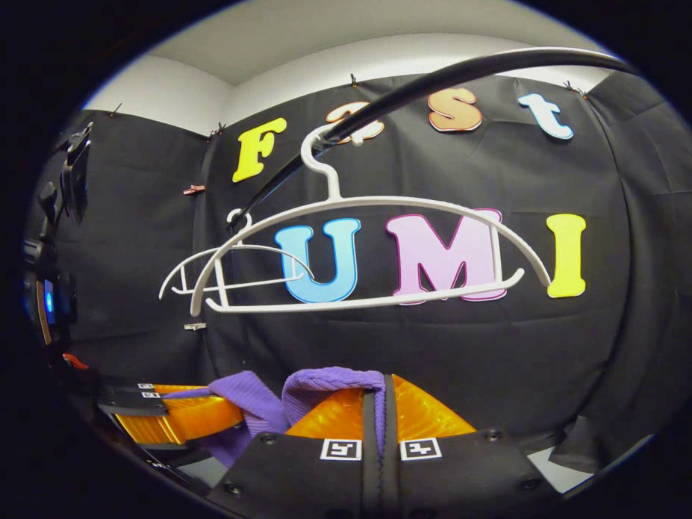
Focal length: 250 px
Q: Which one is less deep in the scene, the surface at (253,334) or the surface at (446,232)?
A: the surface at (446,232)
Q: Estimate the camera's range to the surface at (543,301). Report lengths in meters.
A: ~0.535m
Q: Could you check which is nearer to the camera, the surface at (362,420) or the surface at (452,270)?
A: the surface at (362,420)
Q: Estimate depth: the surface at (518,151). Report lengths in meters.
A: ~0.549m
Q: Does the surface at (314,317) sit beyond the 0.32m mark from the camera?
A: yes
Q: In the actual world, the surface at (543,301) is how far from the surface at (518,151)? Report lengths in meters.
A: ~0.557m
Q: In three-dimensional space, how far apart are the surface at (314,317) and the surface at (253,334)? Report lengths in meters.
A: ~0.323m
